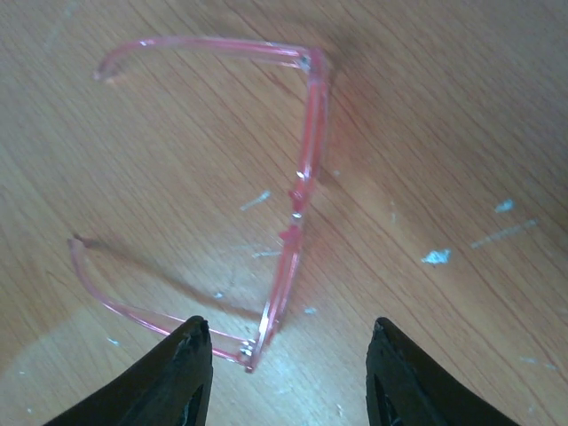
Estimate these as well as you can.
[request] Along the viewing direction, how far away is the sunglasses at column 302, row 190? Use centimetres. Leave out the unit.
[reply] 18.5
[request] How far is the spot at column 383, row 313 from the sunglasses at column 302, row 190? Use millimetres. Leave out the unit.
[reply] 76
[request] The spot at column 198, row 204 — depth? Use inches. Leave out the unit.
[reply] 7.9
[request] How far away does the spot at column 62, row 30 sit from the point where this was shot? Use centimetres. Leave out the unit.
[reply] 22.1
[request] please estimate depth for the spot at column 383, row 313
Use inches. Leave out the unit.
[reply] 7.0
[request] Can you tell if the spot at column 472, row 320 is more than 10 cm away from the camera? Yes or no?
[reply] yes
